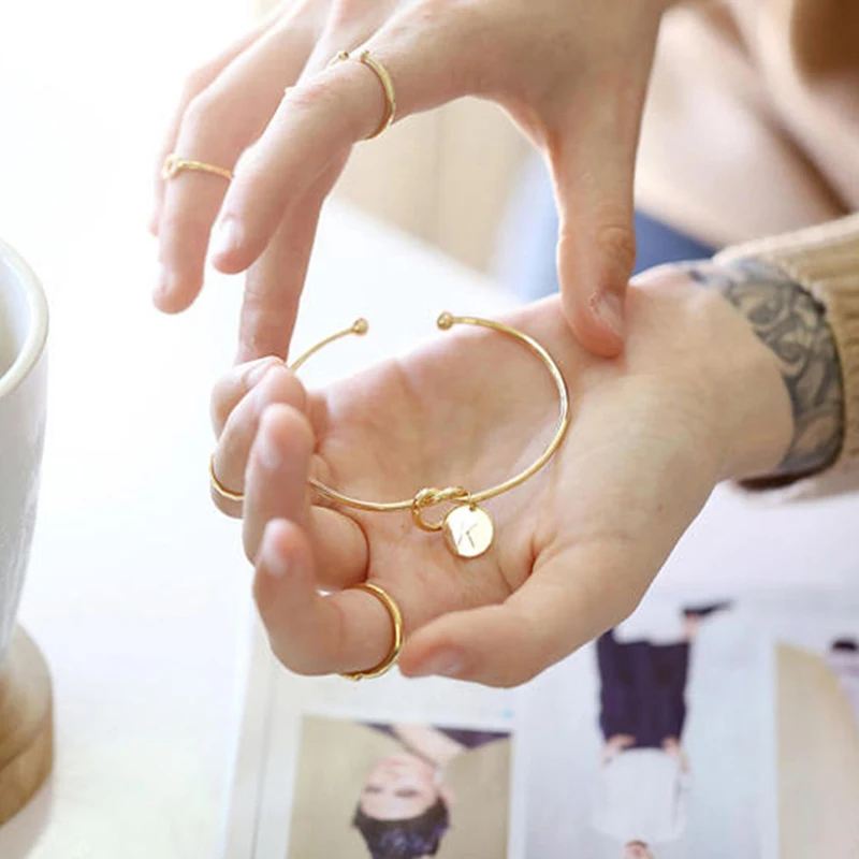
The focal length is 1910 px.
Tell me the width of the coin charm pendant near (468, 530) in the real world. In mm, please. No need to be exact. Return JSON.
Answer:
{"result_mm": 12}
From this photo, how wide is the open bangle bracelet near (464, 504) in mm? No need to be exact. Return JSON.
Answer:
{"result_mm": 61}
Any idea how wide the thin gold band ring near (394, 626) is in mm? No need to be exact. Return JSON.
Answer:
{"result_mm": 19}
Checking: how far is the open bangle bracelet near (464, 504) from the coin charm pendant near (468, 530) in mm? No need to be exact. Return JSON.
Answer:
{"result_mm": 11}
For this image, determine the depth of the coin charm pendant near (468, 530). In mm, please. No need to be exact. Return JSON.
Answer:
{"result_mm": 449}
